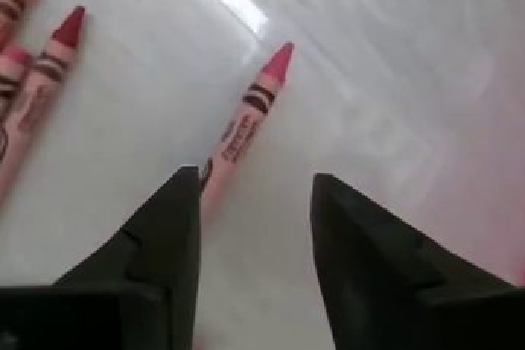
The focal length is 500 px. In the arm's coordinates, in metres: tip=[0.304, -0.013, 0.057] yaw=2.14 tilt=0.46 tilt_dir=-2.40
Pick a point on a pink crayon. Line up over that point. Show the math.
Pink crayon: pixel (241, 130)
Spot straight below the gripper: (258, 186)
Offset right in the picture: about -0.004 m
Offset up in the picture: about 0.016 m
Picture right, in the arm's axes = (cos(yaw), sin(yaw)) = (cos(2.14), sin(2.14)) = (-0.539, 0.842)
Picture up, in the arm's axes = (-sin(yaw), cos(yaw)) = (-0.842, -0.539)
Move = offset right * picture right + offset up * picture up = -0.004 * (-0.539, 0.842) + 0.016 * (-0.842, -0.539) = (-0.011, -0.012) m
Goal = tip + move = (0.304, -0.013) + (-0.011, -0.012) = (0.293, -0.025) m
Distance to move = sqrt((-0.011)^2 + (-0.012)^2) = 0.016 m
Lined up before the move (within 0.02 m)? 0.016 < 0.02, so yes
